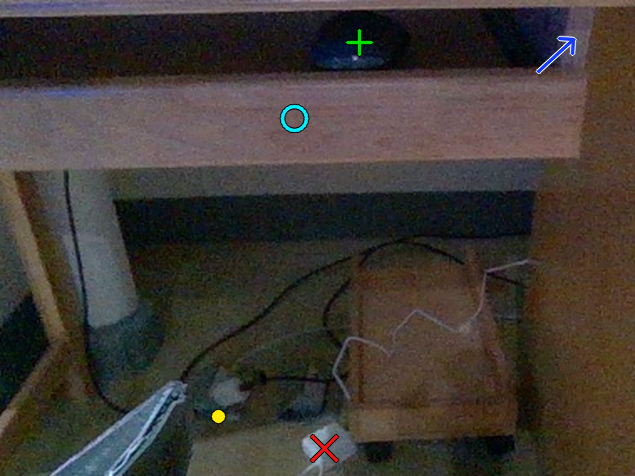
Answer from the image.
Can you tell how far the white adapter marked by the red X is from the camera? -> About 44.5 inches.
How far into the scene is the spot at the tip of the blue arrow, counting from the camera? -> About 13.9 inches.
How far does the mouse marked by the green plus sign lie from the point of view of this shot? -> About 14.5 inches.
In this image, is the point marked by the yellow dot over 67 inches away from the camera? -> No.
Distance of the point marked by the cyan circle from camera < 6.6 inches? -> No.
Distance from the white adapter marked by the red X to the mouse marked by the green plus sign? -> About 35.1 inches.
